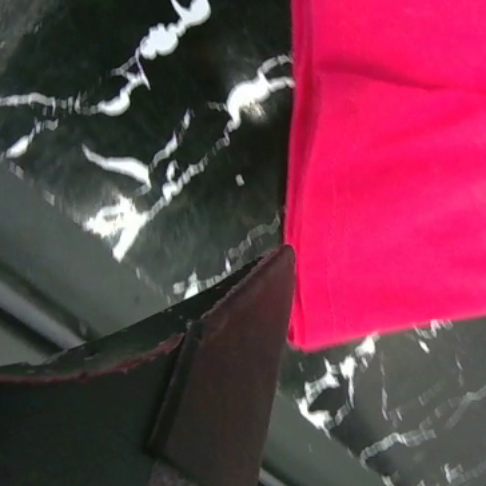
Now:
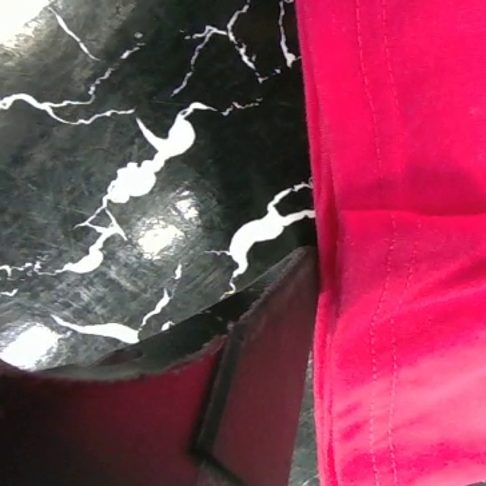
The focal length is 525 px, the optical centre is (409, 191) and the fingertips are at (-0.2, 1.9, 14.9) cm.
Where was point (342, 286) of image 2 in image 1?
[314, 132]
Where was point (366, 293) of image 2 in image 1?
[331, 142]
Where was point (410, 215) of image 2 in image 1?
[364, 82]
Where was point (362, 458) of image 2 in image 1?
[319, 289]
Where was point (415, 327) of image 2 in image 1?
[363, 175]
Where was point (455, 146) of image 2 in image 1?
[394, 34]
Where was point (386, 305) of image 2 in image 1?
[346, 154]
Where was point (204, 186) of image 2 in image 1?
[213, 50]
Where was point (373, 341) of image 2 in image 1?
[334, 181]
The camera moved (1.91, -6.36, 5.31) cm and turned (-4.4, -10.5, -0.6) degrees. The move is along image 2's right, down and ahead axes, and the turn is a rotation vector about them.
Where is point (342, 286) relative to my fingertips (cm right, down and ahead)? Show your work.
Match in image 1: (314, 132)
Lens distortion: small
With the camera's turn undone = (314, 132) rotated by (4.4, 10.5, 0.6) degrees = (412, 91)
Parallax in y = 91 − 286 = -195 px
Pixels from centre = 91 − 191 = -100 px
Depth = (focal length × move down − pixels from centre × move ahead) / parallax = (525 × (-6.36) − (-100) × 5.31) / (-195) = (-3339 − (-531)) / (-195) = -2808 / (-195) = 14.4 cm
Right of the camera = (x − centre x) × depth / focal length = (342 − 409) × 14.4 / 525 = -1.8 cm
Down from the camera = (y − centre y) × depth / focal length = (286 − 191) × 14.4 / 525 = 2.6 cm
Offset = (right, down, depth) − fingertips = (-1.8, 2.6, 14.4) − (-0.2, 1.9, 14.9) = (-1.6, 0.7, -0.5) cm
Is that point where the fingertips would close? yes
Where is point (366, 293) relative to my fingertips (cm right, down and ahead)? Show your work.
Match in image 1: (331, 142)
Lens distortion: small
With the camera's turn undone = (331, 142) rotated by (4.4, 10.5, 0.6) degrees = (428, 101)
Parallax in y = 101 − 293 = -192 px
Pixels from centre = 101 − 191 = -90 px
Depth = (focal length × move down − pixels from centre × move ahead) / parallax = (525 × (-6.36) − (-90) × 5.31) / (-192) = (-3339 − (-477.9)) / (-192) = -2861.1 / (-192) = 14.9 cm
Right of the camera = (x − centre x) × depth / focal length = (366 − 409) × 14.9 / 525 = -1.2 cm
Down from the camera = (y − centre y) × depth / focal length = (293 − 191) × 14.9 / 525 = 2.9 cm
Offset = (right, down, depth) − fingertips = (-1.2, 2.9, 14.9) − (-0.2, 1.9, 14.9) = (-1.0, 1.0, 0.0) cm
Is that point where the fingertips would close? yes
